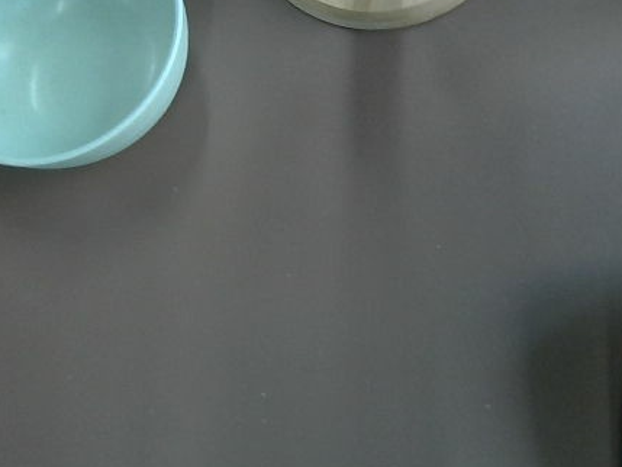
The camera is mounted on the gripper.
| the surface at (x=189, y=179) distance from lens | 35.6 cm |
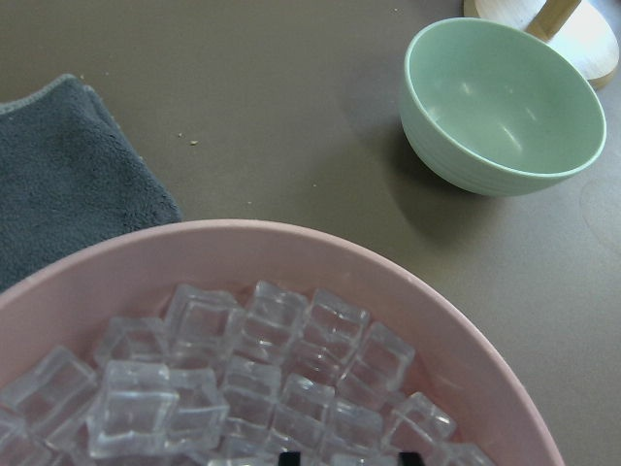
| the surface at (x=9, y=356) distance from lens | 13.6 cm |
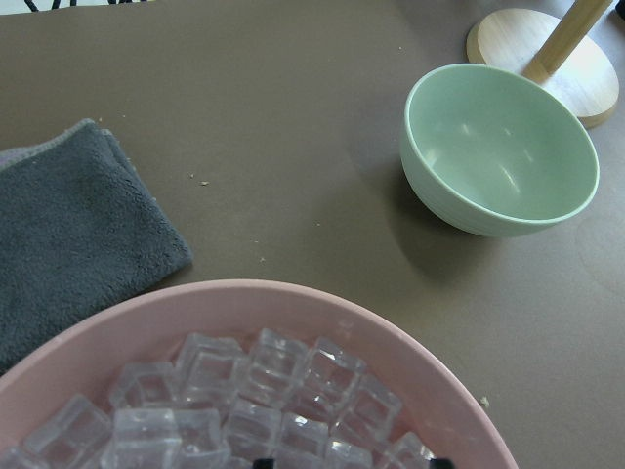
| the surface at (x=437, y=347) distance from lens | 27.7 cm |
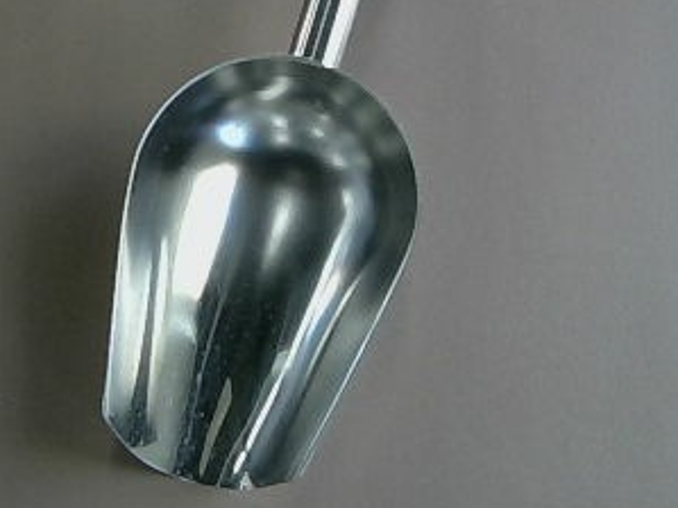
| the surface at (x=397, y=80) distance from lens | 40.0 cm |
